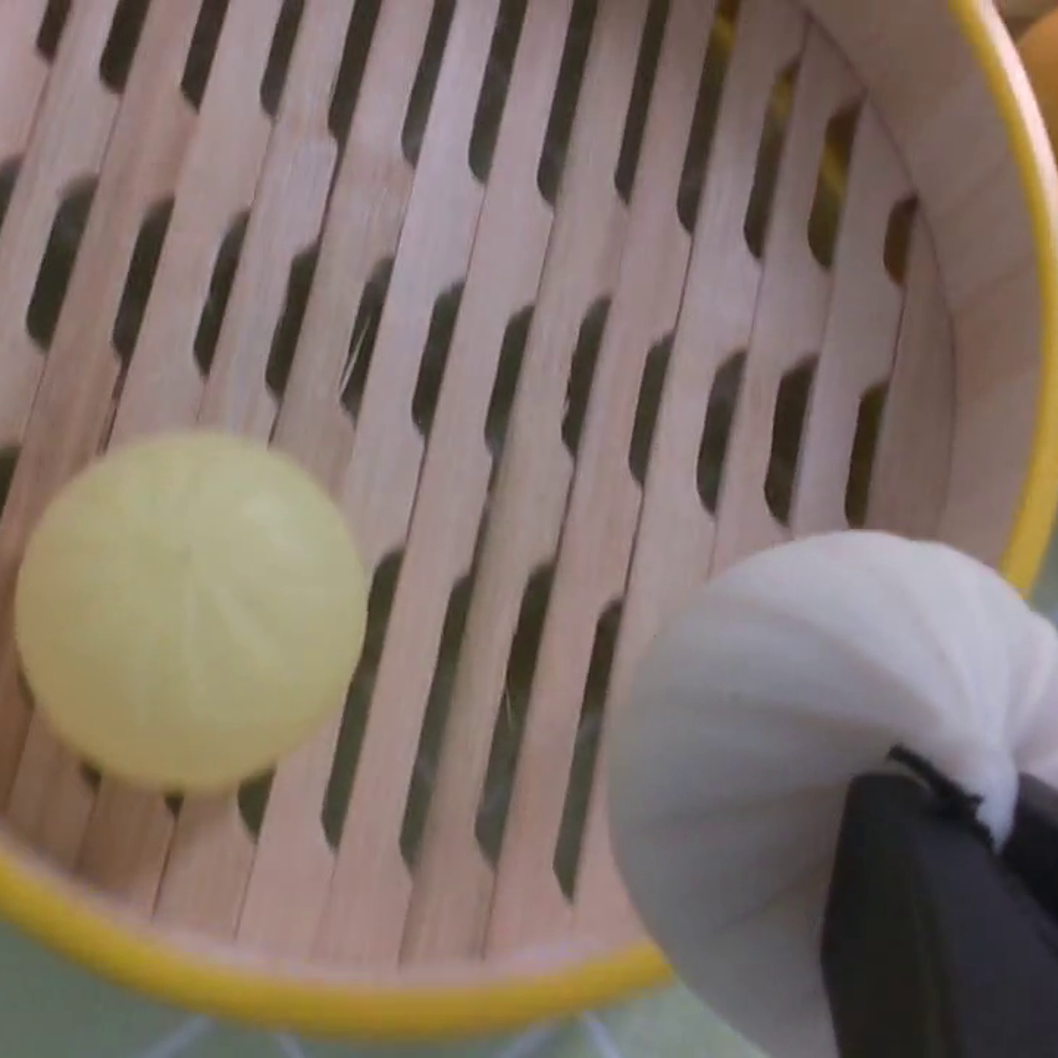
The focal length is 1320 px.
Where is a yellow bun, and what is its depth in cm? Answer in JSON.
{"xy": [190, 610], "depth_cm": 20.1}
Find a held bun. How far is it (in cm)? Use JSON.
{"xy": [801, 706], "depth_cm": 10.7}
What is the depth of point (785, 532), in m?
0.246
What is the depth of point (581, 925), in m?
0.226
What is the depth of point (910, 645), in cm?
10.5
